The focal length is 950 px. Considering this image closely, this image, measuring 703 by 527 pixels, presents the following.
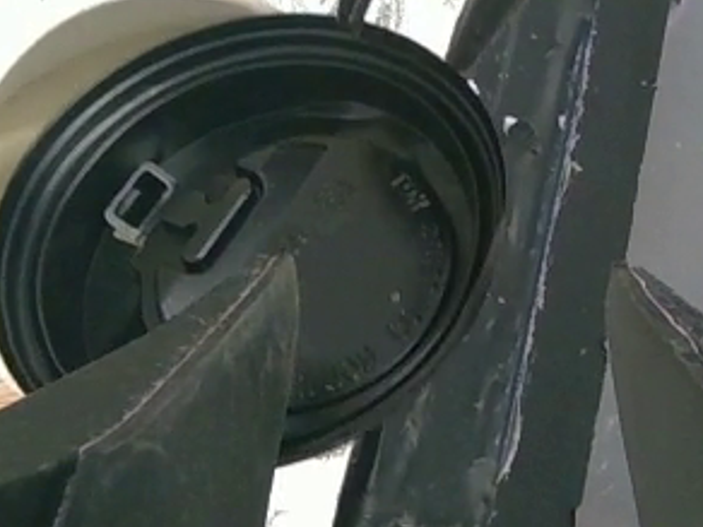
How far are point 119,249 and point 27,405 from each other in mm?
87

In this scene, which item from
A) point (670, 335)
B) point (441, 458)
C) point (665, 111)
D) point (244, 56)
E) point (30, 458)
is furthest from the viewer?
point (665, 111)

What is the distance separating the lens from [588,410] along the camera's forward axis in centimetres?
42.6

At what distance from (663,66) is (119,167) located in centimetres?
36.5

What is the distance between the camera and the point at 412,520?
0.367 metres

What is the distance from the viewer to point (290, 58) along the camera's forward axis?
0.178 meters

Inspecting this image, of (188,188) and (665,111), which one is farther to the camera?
(665,111)

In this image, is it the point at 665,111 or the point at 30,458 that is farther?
the point at 665,111

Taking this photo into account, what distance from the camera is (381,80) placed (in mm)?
181

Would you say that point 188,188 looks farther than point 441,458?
No

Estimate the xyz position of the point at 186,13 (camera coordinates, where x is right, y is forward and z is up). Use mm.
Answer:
(-32, 185, 49)

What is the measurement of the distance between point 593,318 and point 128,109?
11.87 inches

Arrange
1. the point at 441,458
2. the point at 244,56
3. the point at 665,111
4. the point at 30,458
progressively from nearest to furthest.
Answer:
the point at 30,458 → the point at 244,56 → the point at 441,458 → the point at 665,111

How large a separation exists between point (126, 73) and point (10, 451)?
10.5cm

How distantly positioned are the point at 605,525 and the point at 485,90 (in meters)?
0.206

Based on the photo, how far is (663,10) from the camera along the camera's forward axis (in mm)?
466

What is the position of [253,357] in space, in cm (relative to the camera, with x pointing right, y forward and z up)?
(-1.2, 12.4, -1.2)

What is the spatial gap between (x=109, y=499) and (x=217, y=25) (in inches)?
4.65

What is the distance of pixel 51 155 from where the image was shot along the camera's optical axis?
0.167 meters

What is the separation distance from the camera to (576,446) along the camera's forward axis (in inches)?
16.53

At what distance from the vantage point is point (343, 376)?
7.06 inches

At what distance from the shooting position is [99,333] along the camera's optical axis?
178 millimetres

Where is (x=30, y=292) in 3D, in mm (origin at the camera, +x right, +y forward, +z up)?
(-53, 166, -4)
